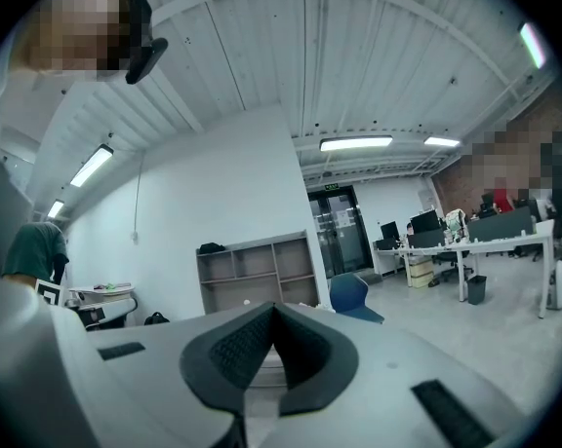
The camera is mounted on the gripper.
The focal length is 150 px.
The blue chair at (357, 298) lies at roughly 1.394 m from the camera.
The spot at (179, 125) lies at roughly 1.426 m from the camera.
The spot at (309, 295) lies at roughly 1.059 m from the camera.
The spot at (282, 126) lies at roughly 1.384 m from the camera.
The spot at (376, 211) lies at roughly 3.662 m from the camera.
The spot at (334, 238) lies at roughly 3.797 m from the camera.
